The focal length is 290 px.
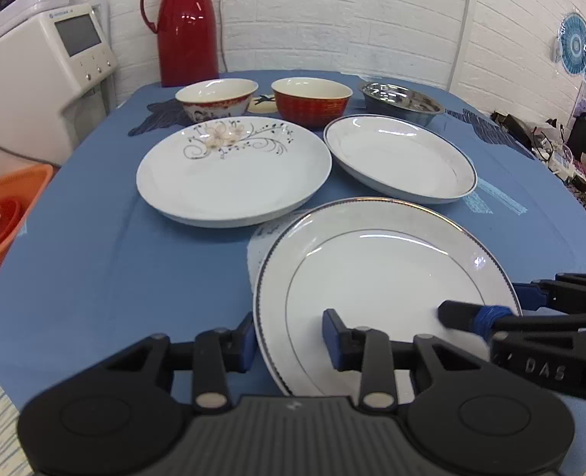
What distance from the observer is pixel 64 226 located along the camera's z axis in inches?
8.66

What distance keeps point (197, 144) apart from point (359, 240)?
0.681ft

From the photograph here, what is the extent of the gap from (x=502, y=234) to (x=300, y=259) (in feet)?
0.734

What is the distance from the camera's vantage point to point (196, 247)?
21.1 centimetres

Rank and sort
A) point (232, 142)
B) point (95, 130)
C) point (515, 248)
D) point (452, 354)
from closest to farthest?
point (452, 354), point (515, 248), point (232, 142), point (95, 130)

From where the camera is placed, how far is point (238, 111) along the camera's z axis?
336mm

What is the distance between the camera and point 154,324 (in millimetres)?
163

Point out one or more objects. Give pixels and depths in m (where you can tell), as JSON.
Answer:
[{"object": "white-and-red bowl", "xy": [216, 98]}, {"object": "orange basin", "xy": [35, 184]}, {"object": "red thermos", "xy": [185, 35], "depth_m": 0.450}, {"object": "flower-patterned plate", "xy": [230, 177], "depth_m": 0.270}, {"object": "deep dark-rimmed plate", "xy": [398, 157], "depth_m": 0.311}, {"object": "steel bowl", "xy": [400, 102]}]

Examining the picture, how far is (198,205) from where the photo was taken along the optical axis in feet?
0.783

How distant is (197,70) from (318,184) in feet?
1.586

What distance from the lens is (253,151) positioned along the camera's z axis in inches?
11.79

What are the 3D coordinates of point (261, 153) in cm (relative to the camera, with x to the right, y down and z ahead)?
(-3.4, -9.1, 29.7)

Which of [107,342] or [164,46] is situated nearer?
[107,342]

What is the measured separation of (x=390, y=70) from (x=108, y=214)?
768 millimetres

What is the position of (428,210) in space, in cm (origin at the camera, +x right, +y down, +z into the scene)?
(10.8, -2.2, 21.0)

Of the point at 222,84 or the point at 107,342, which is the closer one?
the point at 107,342

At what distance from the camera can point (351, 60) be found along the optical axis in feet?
2.111

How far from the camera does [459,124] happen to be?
46.4 cm
